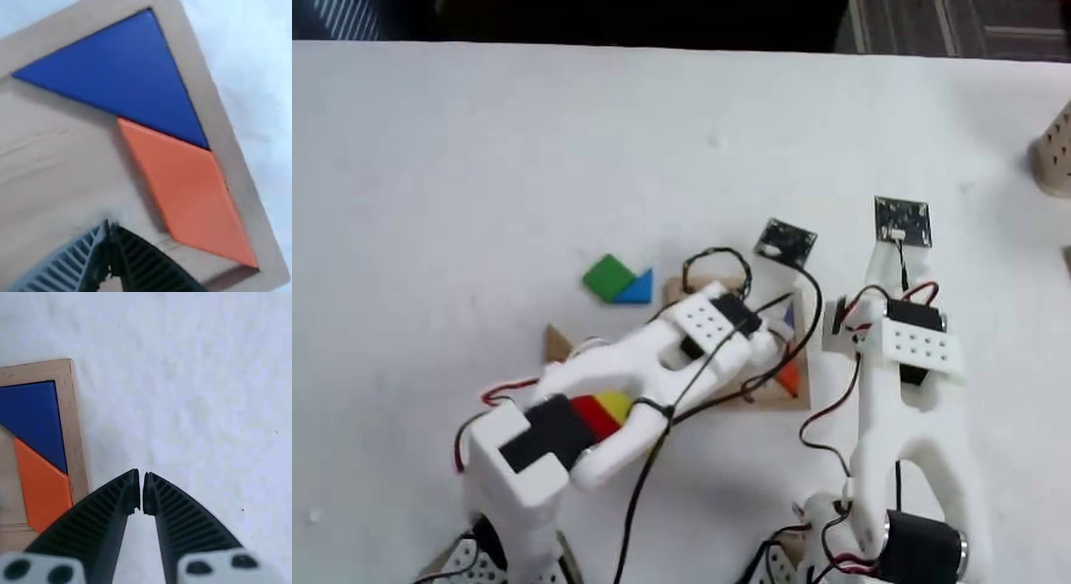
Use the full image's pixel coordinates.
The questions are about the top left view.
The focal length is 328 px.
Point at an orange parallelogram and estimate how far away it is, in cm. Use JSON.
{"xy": [190, 186], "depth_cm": 11.7}
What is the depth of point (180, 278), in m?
0.091
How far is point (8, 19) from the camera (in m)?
0.110
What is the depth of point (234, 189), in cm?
12.1
